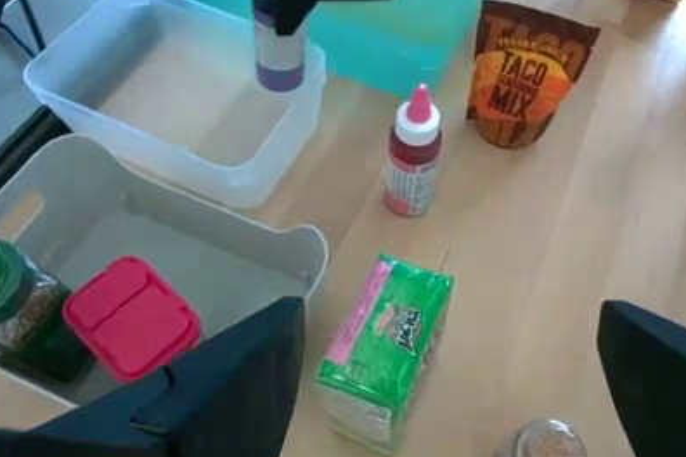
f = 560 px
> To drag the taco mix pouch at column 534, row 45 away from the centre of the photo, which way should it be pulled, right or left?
Right
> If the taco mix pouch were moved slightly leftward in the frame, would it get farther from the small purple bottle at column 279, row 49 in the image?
No
